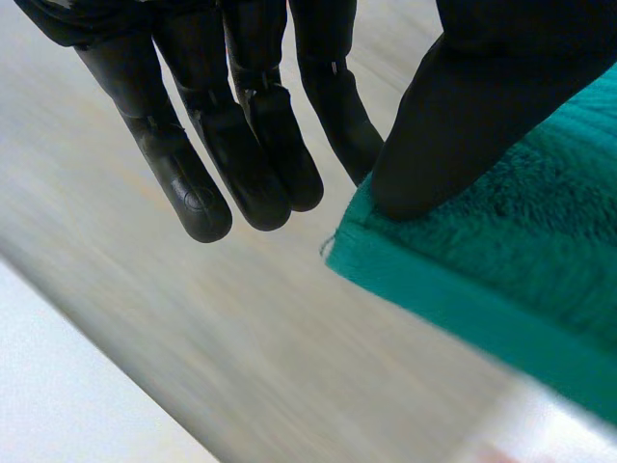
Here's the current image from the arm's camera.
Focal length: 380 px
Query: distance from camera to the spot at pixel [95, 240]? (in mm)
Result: 553 mm
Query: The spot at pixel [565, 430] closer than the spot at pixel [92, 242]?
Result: yes
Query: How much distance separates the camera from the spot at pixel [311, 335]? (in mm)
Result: 532 mm
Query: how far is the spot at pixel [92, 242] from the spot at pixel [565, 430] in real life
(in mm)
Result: 623 mm
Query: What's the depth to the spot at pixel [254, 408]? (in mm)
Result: 534 mm
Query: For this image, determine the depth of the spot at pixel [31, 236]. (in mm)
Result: 559 mm
